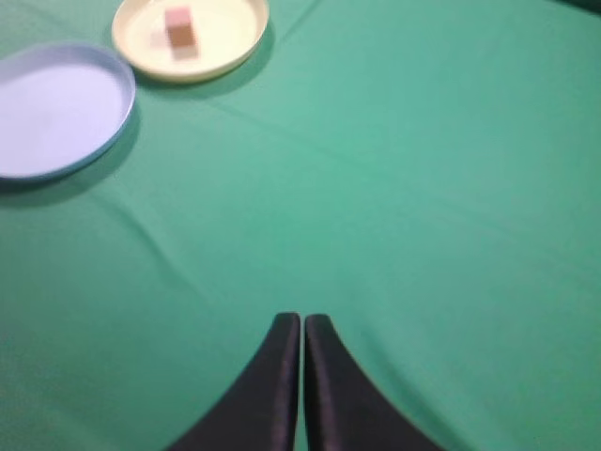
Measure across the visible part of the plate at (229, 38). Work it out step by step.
Real size ≈ 17.2 cm
Edges: (113, 41), (258, 41)
Size in the image = 258 - 113 = 145 px
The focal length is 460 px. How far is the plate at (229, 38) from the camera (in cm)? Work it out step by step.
Distance = focal length * real size / size in the image = 460 * 17.2 / 145 = 54.6 cm
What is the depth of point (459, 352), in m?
0.387
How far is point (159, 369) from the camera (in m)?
0.369
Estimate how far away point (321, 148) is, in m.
0.500
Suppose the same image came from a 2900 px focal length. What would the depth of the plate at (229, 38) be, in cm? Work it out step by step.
Distance = focal length * real size / size in the image = 2900 * 17.2 / 145 = 344.0 cm
